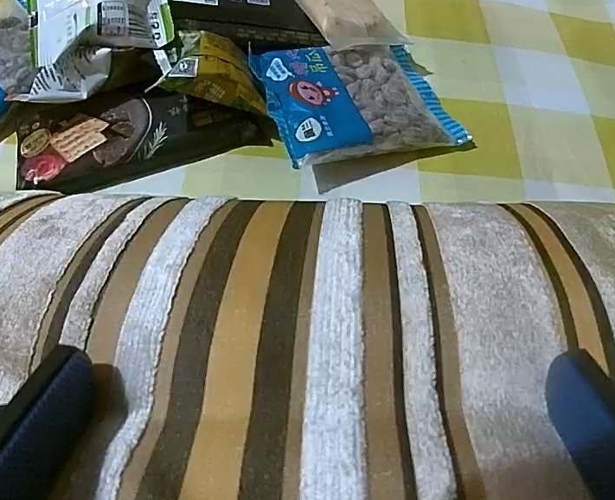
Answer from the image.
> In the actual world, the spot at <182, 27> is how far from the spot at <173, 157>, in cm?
6.7 centimetres
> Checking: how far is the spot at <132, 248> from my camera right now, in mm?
143 millimetres
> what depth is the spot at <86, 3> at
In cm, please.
22.3 centimetres
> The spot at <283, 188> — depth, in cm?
24.8 centimetres
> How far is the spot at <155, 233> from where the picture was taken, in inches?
5.8 inches
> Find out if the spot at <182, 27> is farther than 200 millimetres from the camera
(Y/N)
Y
